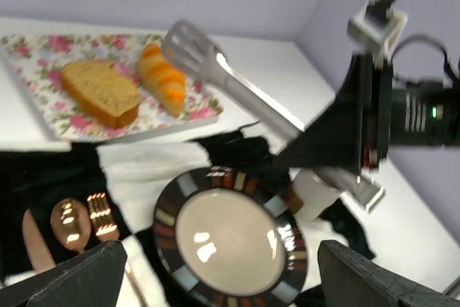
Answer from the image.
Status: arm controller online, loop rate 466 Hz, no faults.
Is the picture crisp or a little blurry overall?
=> A little blurry
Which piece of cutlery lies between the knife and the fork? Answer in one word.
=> Spoon
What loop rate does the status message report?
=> 466 Hz
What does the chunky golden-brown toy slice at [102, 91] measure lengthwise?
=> 12.6 centimetres
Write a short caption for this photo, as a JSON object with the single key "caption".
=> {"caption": "A robot arm above a table set with a plate, cutlery and a floral tray of bread"}
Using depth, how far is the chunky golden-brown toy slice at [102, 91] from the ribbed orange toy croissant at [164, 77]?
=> 10.6 centimetres
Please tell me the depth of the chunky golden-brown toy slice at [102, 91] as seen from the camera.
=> 52.2 centimetres
